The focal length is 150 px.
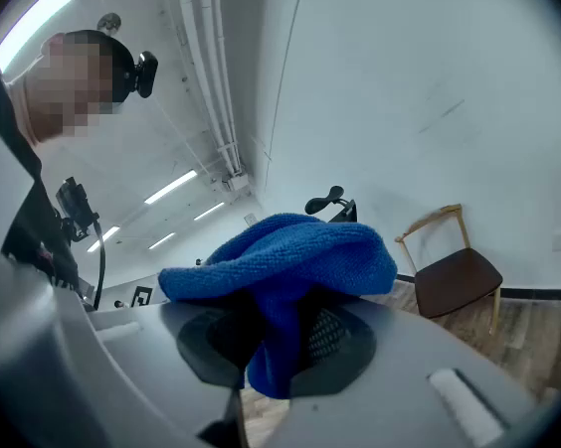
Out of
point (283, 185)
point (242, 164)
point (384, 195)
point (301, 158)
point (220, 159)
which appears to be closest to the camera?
point (384, 195)

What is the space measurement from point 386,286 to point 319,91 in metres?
1.266

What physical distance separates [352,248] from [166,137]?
3.424 metres

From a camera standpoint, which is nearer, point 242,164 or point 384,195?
point 384,195

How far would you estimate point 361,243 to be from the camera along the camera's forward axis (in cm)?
8.1

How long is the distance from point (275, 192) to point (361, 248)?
130.19 inches

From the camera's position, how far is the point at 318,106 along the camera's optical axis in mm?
946

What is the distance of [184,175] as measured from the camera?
2.465 m

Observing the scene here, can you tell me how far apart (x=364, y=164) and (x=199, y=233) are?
5.651 meters

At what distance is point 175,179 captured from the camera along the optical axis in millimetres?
2419

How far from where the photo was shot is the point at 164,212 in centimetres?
401.6

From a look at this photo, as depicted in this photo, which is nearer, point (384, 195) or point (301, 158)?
point (384, 195)

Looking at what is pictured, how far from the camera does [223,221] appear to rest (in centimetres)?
544.1

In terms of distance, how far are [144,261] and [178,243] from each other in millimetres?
1596

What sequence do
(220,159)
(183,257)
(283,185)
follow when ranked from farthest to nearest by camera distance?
(183,257), (220,159), (283,185)

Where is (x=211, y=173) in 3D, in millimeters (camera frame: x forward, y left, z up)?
(3787, 1908, 1379)

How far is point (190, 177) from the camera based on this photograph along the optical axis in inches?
103.08

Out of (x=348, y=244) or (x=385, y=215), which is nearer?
(x=348, y=244)

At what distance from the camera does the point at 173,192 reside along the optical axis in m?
3.583

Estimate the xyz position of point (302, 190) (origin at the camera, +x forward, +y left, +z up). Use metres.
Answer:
(2.066, -0.316, 0.476)

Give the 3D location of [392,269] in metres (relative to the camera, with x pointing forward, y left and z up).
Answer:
(0.083, -0.072, -0.031)

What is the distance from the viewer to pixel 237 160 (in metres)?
3.188

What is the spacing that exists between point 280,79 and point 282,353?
68.08 inches
